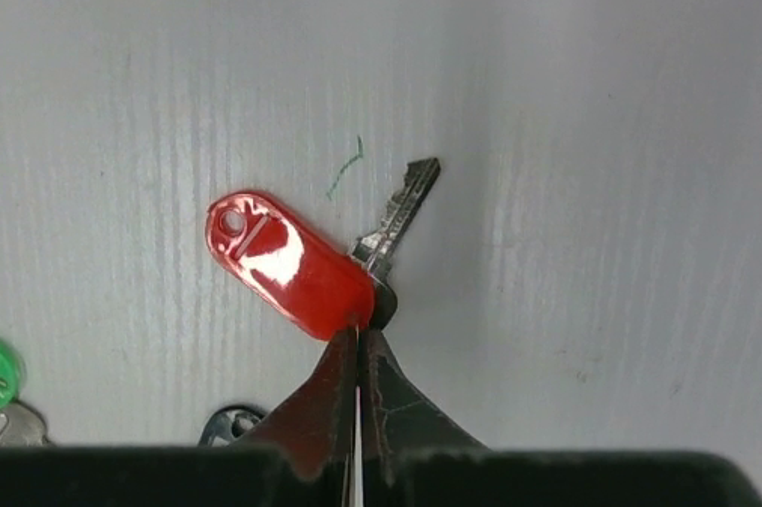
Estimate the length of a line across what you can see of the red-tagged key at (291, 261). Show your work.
Actual size ≈ 2.2 cm
Opposite edges: (263, 297), (314, 233)
Size in pixels = √((314 − 263)² + (297 − 233)²) = 82 px
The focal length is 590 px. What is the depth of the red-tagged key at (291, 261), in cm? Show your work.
Depth = focal length × actual size ÷ size in pixels = 590 × 2.2 ÷ 82 = 15.8 cm
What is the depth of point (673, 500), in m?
0.032
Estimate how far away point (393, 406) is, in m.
0.093
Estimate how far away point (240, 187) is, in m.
0.148
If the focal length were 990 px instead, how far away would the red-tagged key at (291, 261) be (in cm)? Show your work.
Depth = focal length × actual size ÷ size in pixels = 990 × 2.2 ÷ 82 = 26.6 cm
